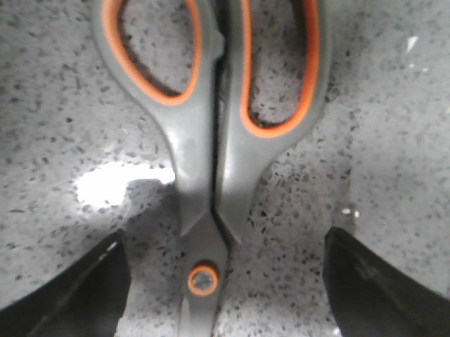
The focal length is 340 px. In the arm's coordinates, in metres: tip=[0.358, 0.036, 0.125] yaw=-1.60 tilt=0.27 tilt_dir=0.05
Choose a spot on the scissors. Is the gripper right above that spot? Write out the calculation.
Scissors: pixel (219, 166)
Where the gripper would land: (229, 248)
Offset right in the image ≈ -0.002 m
Offset up in the image ≈ 0.030 m
Image right, in the arm's axes = (cos(yaw), sin(yaw)) = (cos(-1.60), sin(-1.60)) = (-0.029, -1.000)
Image up, in the arm's axes = (-sin(yaw), cos(yaw)) = (1.000, -0.029)
Move = offset right × image right + offset up × image up = -0.002 × (-0.029, -1.000) + 0.030 × (1.000, -0.029) = (0.030, 0.001) m
New position = tip + move = (0.358, 0.036) + (0.030, 0.001) = (0.388, 0.037) m
Length of the move = √(0.030² + 0.001²) = 0.030 m
Lined up (within 0.02 m)? 0.030 ≥ 0.02, so no
